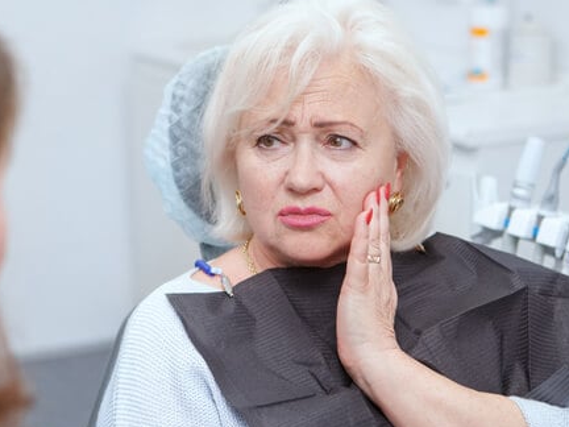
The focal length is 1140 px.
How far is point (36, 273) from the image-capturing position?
136 inches

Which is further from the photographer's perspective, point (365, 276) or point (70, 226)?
point (70, 226)

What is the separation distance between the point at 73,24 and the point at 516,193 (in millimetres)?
1973

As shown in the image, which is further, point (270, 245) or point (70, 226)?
point (70, 226)

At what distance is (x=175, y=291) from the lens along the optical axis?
4.90ft

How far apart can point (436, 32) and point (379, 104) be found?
1.57 m

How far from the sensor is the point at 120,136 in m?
3.48

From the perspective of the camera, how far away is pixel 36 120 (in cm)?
334

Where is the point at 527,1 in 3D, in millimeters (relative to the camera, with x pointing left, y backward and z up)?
(-567, -2728, 494)

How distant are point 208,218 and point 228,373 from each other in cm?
35

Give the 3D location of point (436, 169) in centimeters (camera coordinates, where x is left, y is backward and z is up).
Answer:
(-21, -158, 6)

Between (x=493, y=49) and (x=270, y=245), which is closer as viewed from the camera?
(x=270, y=245)

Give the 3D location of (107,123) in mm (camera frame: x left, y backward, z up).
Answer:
(538, -3455, 275)

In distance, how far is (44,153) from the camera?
340cm

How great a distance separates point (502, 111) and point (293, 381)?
1157mm

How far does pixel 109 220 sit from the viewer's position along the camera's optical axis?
352cm

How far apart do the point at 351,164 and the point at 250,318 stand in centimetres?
24

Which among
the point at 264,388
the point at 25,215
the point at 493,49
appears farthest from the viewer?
the point at 25,215

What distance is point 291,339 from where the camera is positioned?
146 centimetres

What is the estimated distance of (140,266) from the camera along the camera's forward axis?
3.51 meters

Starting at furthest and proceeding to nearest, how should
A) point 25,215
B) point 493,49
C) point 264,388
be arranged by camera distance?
point 25,215 > point 493,49 > point 264,388

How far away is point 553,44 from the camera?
2.66 metres

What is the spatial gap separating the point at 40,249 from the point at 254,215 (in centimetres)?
208
